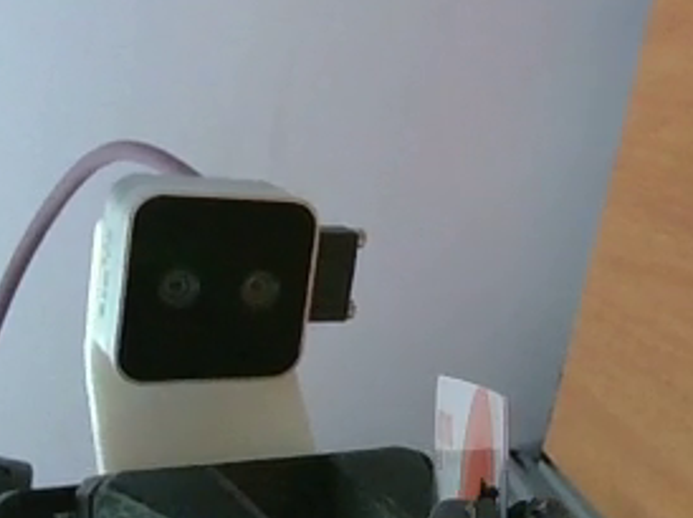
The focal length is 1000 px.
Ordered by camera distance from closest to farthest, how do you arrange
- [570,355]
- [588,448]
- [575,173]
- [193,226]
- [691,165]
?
[193,226] → [691,165] → [588,448] → [570,355] → [575,173]

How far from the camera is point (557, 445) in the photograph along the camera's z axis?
0.665 m

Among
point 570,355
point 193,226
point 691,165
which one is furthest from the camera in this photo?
point 570,355

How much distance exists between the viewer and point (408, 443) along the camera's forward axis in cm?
75.2

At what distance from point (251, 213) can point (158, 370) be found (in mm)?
39

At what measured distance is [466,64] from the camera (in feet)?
2.277

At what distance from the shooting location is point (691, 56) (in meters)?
0.565

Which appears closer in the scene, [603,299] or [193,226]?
[193,226]

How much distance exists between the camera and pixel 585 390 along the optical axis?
0.635 meters

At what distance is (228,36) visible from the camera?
0.671 metres

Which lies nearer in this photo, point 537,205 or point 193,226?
point 193,226

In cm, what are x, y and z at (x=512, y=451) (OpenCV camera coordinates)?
(12.9, 14.8, 76.9)

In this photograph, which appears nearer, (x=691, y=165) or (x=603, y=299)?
(x=691, y=165)

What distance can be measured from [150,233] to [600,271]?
475 millimetres

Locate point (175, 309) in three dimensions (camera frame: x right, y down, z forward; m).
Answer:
(-0.035, 0.010, 0.221)

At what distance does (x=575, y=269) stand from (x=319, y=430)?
22.3 centimetres

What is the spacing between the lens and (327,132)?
693 mm

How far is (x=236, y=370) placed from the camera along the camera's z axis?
0.229m

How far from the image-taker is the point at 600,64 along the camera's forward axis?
70.4cm

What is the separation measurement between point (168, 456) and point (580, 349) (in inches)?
18.56

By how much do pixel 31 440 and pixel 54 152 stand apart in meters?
0.192

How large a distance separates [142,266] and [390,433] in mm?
557

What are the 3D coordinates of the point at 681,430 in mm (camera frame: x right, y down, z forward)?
(177, 91, 512)
